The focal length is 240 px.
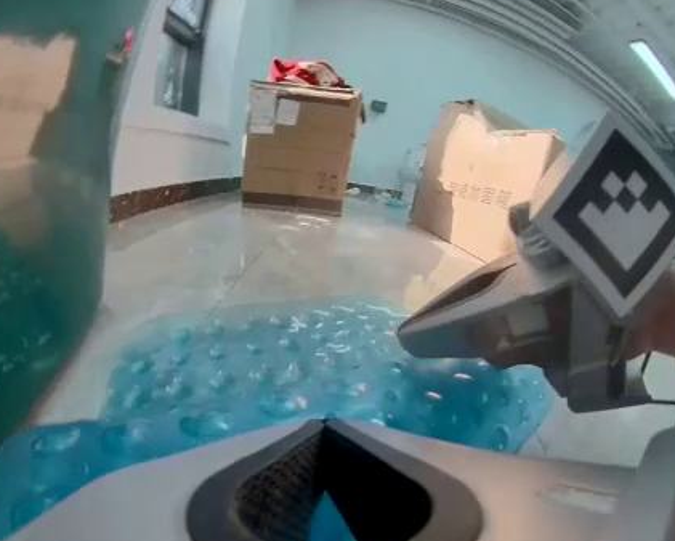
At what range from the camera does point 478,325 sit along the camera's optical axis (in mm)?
144

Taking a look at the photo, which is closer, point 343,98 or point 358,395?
point 358,395

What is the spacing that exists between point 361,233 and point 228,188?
3.776 feet

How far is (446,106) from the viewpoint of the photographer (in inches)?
42.32

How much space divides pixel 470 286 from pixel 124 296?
45.3 cm

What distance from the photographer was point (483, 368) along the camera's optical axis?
0.911ft

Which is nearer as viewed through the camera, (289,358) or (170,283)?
(289,358)

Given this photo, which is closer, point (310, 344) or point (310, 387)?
point (310, 387)

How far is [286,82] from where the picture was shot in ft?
2.892

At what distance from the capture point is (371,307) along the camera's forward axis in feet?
1.245

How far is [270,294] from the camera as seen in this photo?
0.369 meters

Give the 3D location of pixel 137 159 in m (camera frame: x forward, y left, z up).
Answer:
(0.716, 0.728, 0.441)

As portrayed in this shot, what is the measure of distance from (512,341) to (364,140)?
2.961m

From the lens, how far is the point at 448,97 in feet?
8.128

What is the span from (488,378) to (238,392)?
29.2cm

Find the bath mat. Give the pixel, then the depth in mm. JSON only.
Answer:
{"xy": [281, 365], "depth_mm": 235}

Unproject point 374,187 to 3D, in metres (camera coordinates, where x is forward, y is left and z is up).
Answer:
(2.851, -0.437, 0.992)

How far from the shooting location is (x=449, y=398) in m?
0.224
